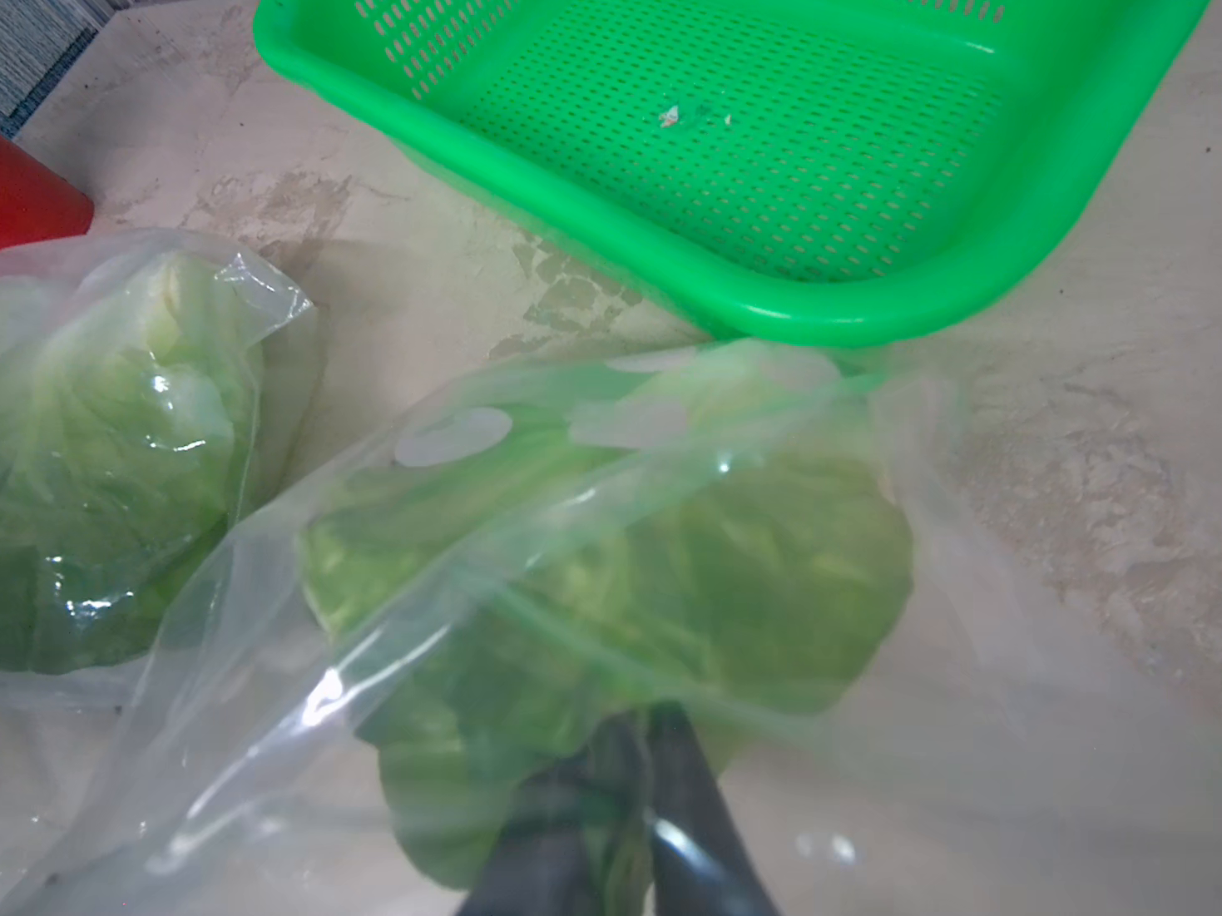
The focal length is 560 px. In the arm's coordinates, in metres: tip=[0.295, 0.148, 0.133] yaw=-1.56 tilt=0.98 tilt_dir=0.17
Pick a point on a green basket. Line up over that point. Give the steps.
Green basket: at (813, 126)
Going straight down, the gripper lands at: (699, 747)
Error right in the image: about 0.079 m
Error up in the image: about 0.272 m
Image right, in the arm's axes = (cos(yaw), sin(yaw)) = (cos(-1.56), sin(-1.56)) = (0.011, -1.000)
Image up, in the arm's axes = (-sin(yaw), cos(yaw)) = (1.000, 0.011)
Move = error right * image right + error up * image up = 0.079 * (0.011, -1.000) + 0.272 * (1.000, 0.011) = (0.273, -0.076) m
New position = tip + move = (0.295, 0.148) + (0.273, -0.076) = (0.568, 0.072) m
Length of the move = sqrt(0.273^2 + (-0.076)^2) = 0.283 m
Lined up before the move (within 0.02 m)? 0.283 >= 0.02, so no
